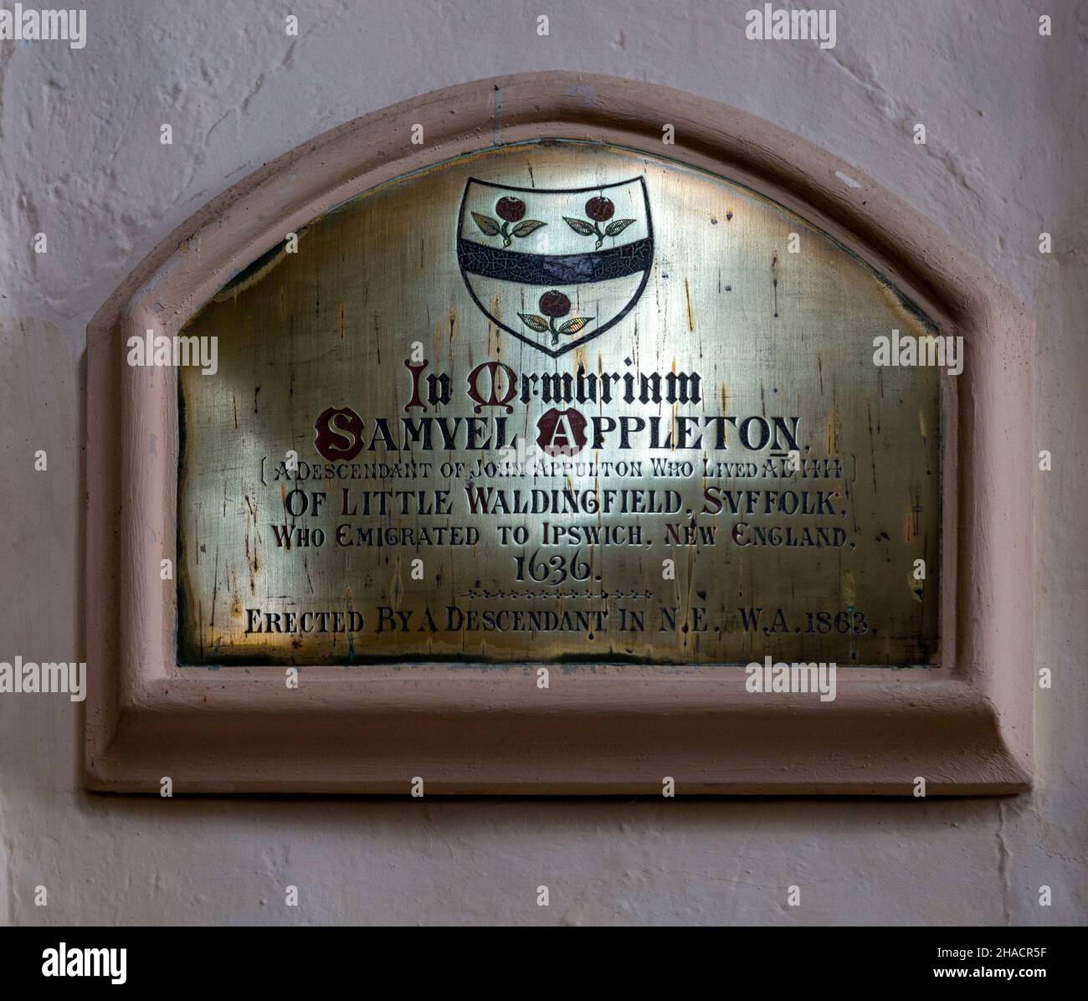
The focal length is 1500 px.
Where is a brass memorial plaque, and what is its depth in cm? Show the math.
Pixel: (558, 430)
Opposite edges: (183, 430), (939, 430)
Span in the image = 939 − 183 = 756 px
Physical span ≈ 59.8 cm
Distance from the camera = focal length × physical span ÷ span in the image = 1500 × 59.8 ÷ 756 = 118.7 cm
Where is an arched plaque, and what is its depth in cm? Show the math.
Pixel: (558, 467)
Opposite edges: (94, 454), (1022, 486)
Span in the image = √((1022 − 94)² + (486 − 454)²) = 929 px
Physical span ≈ 73.1 cm
Distance from the camera = focal length × physical span ÷ span in the image = 1500 × 73.1 ÷ 929 = 118.0 cm
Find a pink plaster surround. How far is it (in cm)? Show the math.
Pixel: (608, 700)
Opposite edges: (93, 530), (1026, 523)
Span in the image = √((1026 − 93)² + (530 − 523)²) = 933 px
Physical span ≈ 72.5 cm
Distance from the camera = focal length × physical span ÷ span in the image = 1500 × 72.5 ÷ 933 = 116.6 cm
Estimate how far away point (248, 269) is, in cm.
119.3
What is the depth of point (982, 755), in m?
1.150
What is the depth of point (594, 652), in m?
1.168
